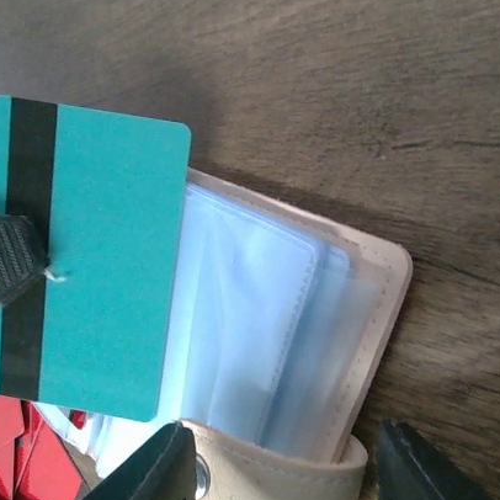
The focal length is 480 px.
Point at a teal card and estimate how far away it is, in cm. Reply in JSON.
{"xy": [96, 177], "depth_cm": 12.9}
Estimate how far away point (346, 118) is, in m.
0.109
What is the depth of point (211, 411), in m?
0.117
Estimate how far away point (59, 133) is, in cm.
12.7
